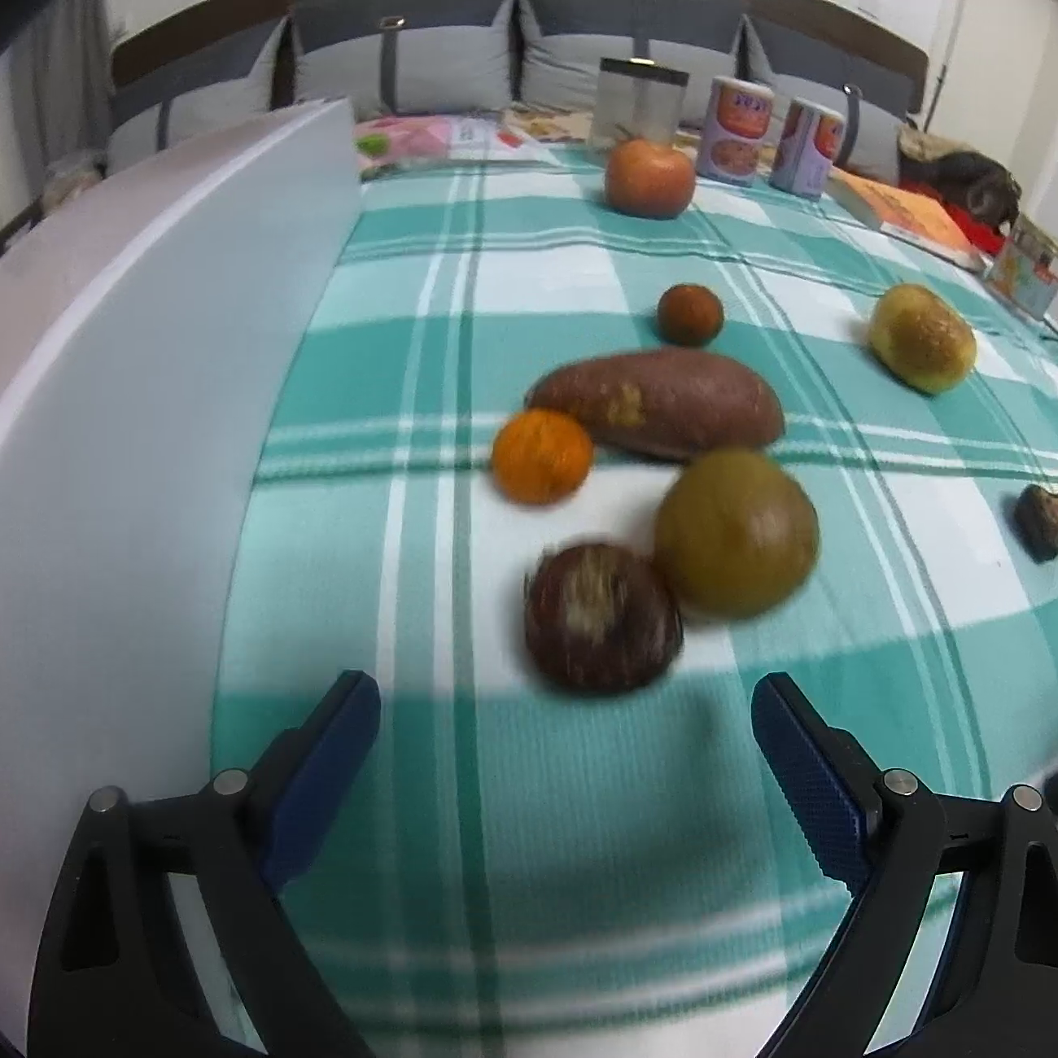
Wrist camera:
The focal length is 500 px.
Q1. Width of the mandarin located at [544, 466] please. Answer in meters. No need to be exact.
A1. About 0.03m across.

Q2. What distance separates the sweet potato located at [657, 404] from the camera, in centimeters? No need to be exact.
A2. That's 16cm.

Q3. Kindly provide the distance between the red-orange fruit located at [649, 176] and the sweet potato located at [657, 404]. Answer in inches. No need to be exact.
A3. Around 10in, point to point.

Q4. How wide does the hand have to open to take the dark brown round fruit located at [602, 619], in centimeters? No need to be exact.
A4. roughly 4cm

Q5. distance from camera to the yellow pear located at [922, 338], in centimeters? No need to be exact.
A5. It's roughly 20cm from the lens.

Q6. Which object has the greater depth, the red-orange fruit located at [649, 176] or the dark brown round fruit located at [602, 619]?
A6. That's the red-orange fruit.

